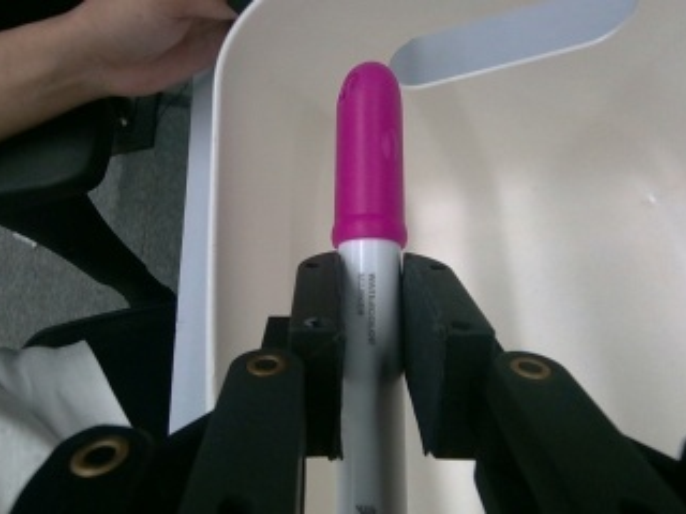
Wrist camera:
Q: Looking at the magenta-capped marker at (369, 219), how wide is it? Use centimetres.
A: 1.7 cm
